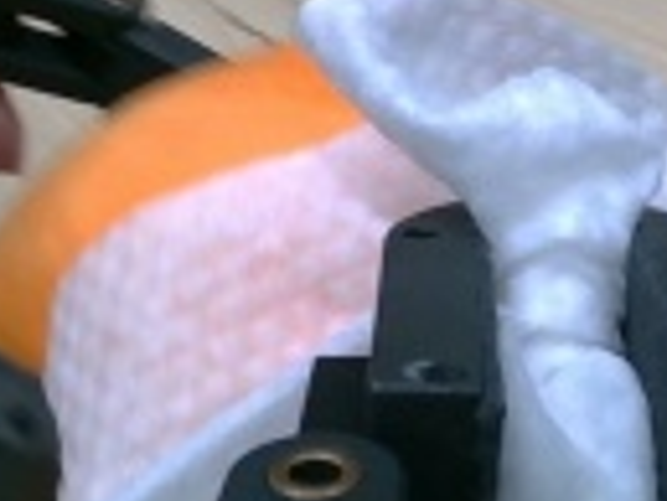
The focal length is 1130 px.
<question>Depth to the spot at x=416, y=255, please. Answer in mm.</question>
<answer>93 millimetres</answer>
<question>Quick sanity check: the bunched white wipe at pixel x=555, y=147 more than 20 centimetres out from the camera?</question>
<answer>no</answer>
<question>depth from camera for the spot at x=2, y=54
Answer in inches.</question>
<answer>7.3 inches</answer>
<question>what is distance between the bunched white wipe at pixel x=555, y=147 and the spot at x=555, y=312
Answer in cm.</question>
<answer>1.7 centimetres</answer>
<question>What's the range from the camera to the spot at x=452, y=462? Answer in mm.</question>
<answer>74 millimetres</answer>
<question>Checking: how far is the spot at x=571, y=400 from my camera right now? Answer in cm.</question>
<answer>8.5 centimetres</answer>
